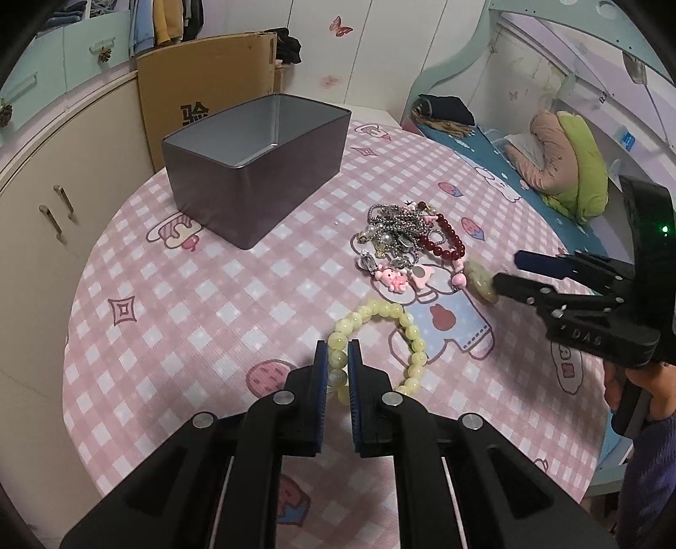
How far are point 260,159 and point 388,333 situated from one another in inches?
5.22

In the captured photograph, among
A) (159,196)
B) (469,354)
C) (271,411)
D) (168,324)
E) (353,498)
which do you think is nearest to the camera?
(271,411)

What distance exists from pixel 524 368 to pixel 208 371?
22.2 centimetres

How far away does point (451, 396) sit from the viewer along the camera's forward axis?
0.470ft

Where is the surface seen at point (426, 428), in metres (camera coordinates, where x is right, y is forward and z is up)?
(0.025, 0.064, -0.042)

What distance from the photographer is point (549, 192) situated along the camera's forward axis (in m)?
1.02

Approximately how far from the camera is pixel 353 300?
171 millimetres

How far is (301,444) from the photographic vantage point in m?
0.07

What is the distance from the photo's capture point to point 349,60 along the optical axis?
1.06 metres

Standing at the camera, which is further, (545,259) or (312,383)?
(545,259)

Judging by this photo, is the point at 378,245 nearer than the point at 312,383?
No

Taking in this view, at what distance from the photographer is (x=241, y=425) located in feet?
0.21

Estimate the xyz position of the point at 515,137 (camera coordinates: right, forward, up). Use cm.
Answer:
(107.0, 113.9, 89.3)

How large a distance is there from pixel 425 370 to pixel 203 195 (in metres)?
0.19

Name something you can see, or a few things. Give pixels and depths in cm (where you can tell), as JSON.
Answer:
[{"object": "grey open box", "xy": [257, 168], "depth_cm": 13.9}, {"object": "pale yellow bead bracelet", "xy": [382, 333]}, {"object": "cardboard box", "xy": [207, 80], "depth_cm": 54.3}, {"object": "pink checked tablecloth", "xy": [190, 304], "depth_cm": 14.8}, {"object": "dark red bead bracelet", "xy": [447, 243]}]

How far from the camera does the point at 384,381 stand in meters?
0.09

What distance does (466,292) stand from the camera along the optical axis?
193mm

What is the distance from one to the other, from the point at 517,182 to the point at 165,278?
1.51 m
